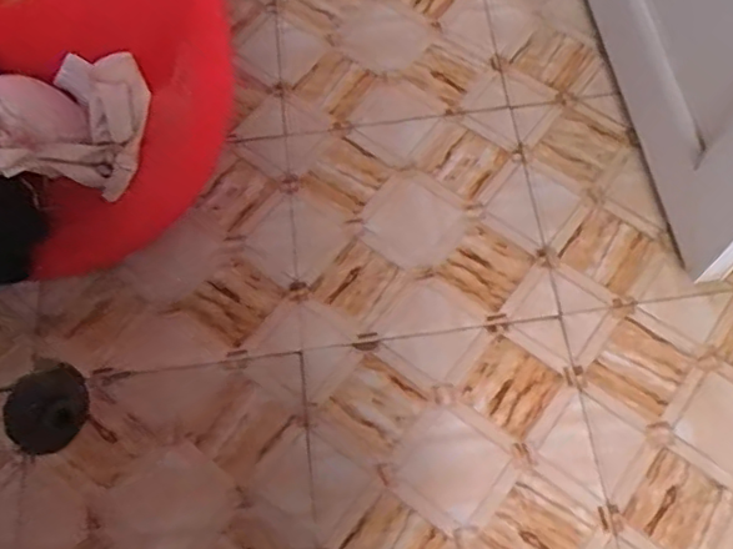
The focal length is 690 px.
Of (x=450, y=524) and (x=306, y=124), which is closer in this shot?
(x=450, y=524)

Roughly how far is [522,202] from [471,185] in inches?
2.67

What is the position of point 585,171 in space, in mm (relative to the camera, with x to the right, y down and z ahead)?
(274, -129, 853)

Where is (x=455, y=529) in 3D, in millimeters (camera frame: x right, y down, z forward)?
(90, 259, 700)

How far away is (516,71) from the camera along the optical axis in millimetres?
931

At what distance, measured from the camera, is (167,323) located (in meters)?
0.820

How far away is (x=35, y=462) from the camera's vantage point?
756 millimetres

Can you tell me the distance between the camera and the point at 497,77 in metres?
0.930

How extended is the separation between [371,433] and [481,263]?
0.775ft

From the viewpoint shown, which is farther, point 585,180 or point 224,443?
point 585,180

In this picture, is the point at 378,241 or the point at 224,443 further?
the point at 378,241

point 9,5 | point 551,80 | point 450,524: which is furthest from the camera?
point 551,80

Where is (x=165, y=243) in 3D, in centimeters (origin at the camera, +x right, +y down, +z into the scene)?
(-24.0, -3.7, 85.1)

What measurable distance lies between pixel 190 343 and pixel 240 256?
118mm

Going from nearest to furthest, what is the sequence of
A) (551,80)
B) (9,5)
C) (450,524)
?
1. (450,524)
2. (9,5)
3. (551,80)

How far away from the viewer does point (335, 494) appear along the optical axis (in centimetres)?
72.0

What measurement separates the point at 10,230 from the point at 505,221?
55.9cm

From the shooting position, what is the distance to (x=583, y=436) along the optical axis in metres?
0.724

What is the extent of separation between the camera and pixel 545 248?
821mm

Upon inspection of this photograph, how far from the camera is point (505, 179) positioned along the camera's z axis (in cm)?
86.6

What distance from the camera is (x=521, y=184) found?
860mm

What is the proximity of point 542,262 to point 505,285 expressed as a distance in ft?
0.178

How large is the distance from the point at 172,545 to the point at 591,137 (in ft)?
2.218
